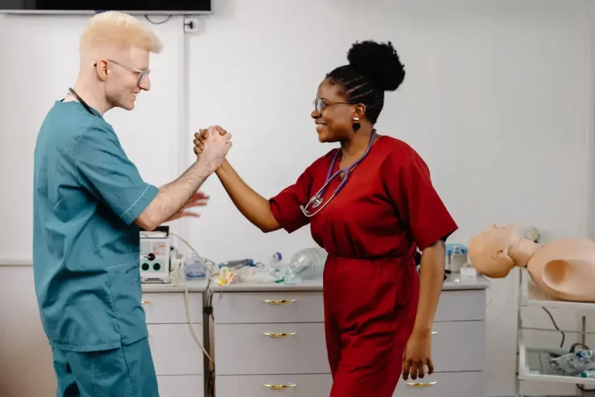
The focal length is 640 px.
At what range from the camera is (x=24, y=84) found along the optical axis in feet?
10.1

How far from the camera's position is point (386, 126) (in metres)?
3.18

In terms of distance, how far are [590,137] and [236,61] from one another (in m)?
1.81

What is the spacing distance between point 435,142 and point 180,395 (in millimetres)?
1702

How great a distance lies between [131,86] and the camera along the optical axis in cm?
168

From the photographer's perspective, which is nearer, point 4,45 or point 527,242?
point 527,242

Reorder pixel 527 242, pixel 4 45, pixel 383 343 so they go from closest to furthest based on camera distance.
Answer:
pixel 383 343 < pixel 527 242 < pixel 4 45

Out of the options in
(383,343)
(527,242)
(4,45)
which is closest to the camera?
(383,343)

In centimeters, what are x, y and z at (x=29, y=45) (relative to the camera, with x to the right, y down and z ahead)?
(-130, -74, 308)

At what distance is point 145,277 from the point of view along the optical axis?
2730 mm

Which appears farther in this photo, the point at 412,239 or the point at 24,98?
the point at 24,98

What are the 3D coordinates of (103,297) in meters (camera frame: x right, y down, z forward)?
(-0.48, 0.25, 1.58)

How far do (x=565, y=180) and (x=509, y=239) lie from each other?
0.91 m

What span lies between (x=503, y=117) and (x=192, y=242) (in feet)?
5.52

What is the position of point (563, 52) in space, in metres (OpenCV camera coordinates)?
(1.33, -0.73, 3.18)

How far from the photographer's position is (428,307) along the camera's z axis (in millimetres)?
1754

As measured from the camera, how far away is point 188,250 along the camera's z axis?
3164mm

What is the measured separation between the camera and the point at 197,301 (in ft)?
8.91

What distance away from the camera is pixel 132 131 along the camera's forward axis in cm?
311

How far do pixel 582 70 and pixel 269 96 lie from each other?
5.16 feet

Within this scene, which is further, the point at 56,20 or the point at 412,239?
the point at 56,20

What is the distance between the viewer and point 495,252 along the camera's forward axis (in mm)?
2512

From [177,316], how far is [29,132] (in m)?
1.21
